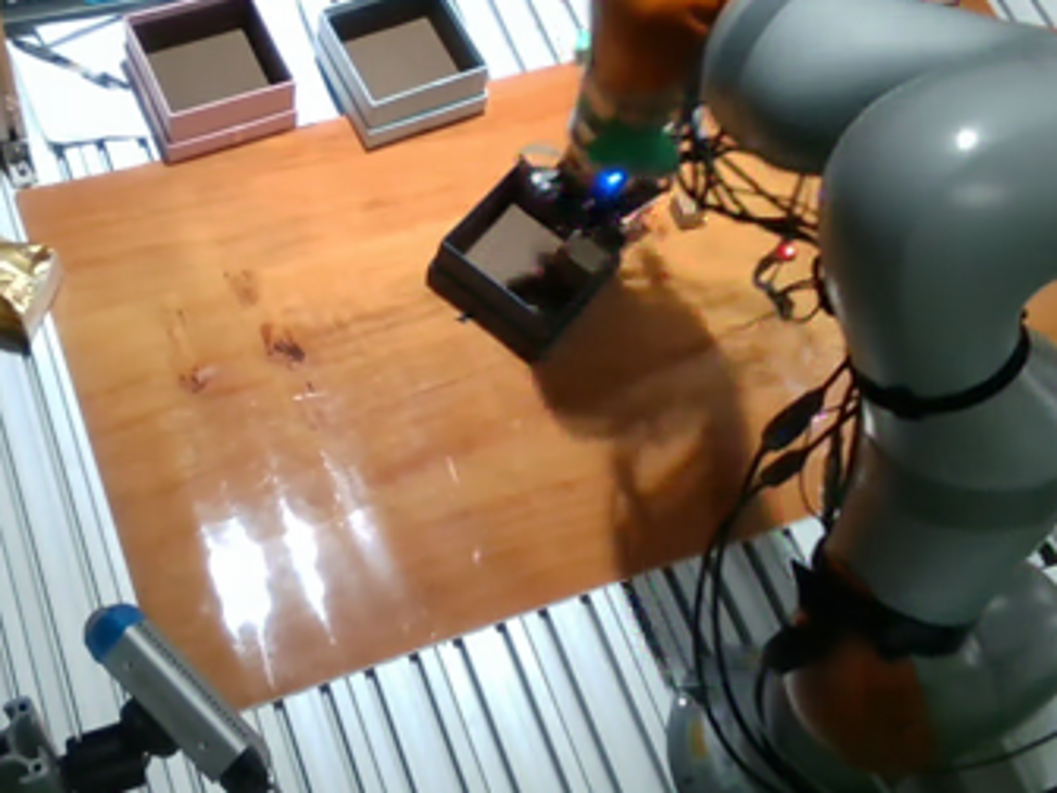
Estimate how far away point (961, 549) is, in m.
0.885
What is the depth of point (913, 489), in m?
0.885
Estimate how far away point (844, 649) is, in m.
0.941
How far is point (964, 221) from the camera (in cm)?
75.0
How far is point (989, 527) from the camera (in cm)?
87.3
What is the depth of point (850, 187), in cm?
78.2
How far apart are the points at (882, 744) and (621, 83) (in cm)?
54.9
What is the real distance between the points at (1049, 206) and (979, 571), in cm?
25.6
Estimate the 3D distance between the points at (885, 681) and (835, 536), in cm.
9.8
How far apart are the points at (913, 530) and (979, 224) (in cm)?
23.2
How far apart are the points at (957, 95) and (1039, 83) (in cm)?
4.4
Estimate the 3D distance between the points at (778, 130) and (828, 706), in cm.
38.4
